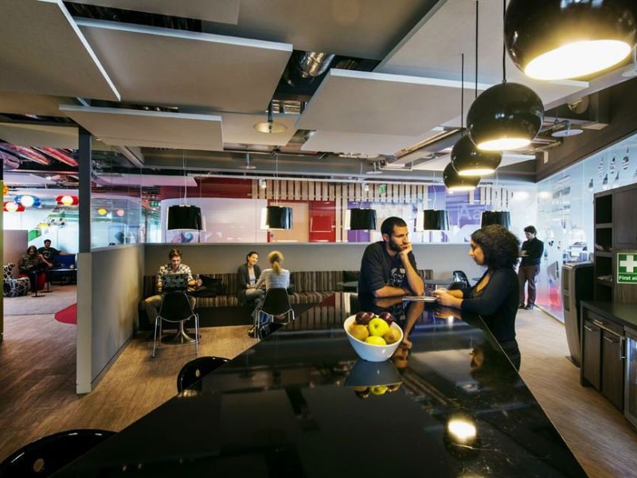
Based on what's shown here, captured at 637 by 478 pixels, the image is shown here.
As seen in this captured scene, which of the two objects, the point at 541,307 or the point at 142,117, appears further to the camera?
the point at 541,307

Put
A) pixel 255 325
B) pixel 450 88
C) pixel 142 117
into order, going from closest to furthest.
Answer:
pixel 450 88 < pixel 142 117 < pixel 255 325

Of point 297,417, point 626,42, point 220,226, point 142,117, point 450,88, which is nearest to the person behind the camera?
point 626,42

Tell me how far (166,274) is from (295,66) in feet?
11.3

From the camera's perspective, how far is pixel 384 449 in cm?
99

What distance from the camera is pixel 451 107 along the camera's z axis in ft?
11.0

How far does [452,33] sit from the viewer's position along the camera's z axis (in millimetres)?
2347

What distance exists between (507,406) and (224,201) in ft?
30.0

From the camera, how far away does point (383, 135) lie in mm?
4614

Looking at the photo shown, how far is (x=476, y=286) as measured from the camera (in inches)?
108

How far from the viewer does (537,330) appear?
6.35 meters

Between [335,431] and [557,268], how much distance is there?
804 centimetres

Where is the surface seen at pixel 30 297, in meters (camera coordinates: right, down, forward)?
(-7.65, 1.56, 9.40)

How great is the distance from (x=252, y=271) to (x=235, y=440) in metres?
5.25

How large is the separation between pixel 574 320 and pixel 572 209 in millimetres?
3267

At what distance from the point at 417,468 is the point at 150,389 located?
361 cm

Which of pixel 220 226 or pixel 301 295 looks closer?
pixel 301 295

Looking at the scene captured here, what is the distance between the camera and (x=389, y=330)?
5.74 ft

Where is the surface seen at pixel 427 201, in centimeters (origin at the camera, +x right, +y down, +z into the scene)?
(322, -112, 1094)

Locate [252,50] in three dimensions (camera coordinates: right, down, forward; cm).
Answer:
(-44, -123, 237)

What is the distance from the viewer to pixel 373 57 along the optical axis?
294cm

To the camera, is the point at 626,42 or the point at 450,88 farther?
the point at 450,88

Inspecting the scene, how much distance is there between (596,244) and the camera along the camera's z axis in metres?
4.37
